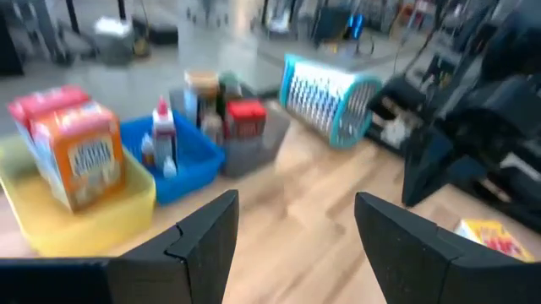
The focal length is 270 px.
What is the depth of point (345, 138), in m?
0.575
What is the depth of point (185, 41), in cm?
333.2
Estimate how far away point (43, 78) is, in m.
2.115
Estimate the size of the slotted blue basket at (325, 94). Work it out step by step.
True size ≈ 22.2 cm
Edges: (279, 92), (371, 115)
Size in the image = sqrt((371 - 279)^2 + (115 - 92)^2) = 95 px
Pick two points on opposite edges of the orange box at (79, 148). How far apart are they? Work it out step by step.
True size ≈ 12.0 cm
Edges: (69, 108), (93, 201)
Size in the image = sqrt((93 - 69)^2 + (201 - 108)^2) = 96 px
